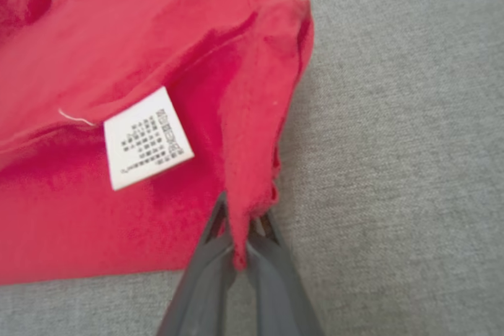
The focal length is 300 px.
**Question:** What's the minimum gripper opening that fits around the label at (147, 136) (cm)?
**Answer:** About 2.7 centimetres

